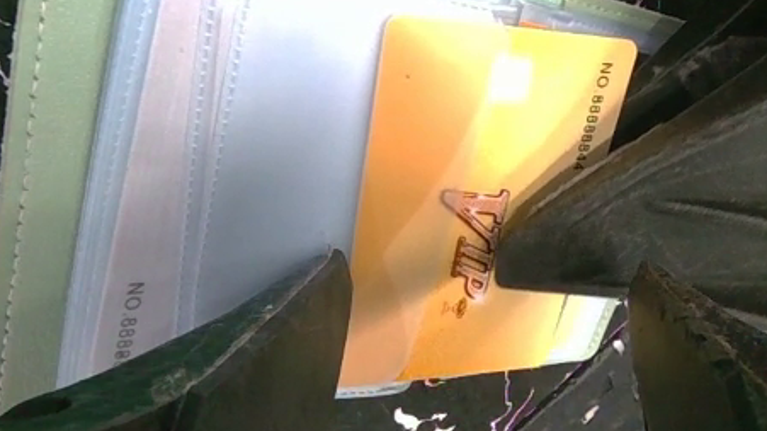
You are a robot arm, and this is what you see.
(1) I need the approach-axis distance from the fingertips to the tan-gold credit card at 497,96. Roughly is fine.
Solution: Approx. 3 cm.
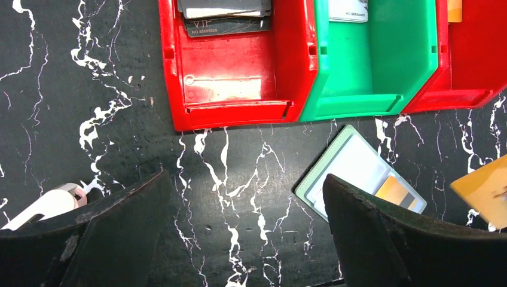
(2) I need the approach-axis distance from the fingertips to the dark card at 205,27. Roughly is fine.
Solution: Approx. 17 cm.
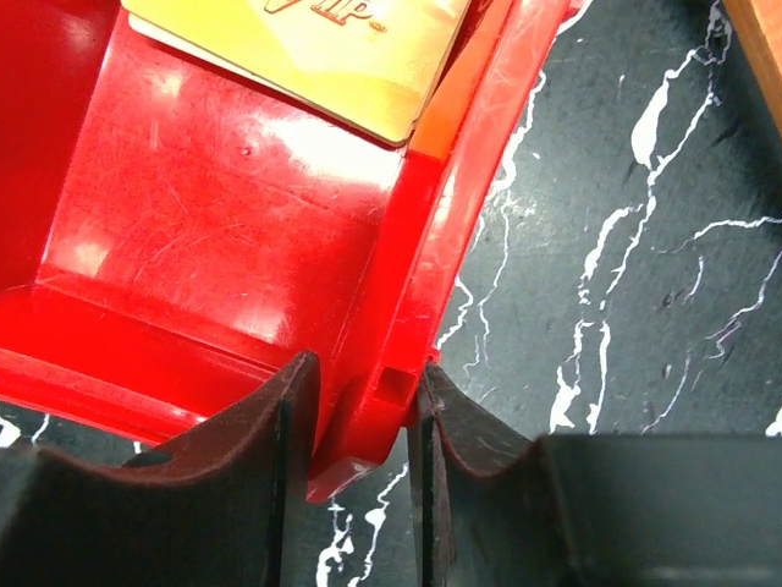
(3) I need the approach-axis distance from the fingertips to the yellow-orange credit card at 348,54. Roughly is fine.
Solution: Approx. 6 cm.
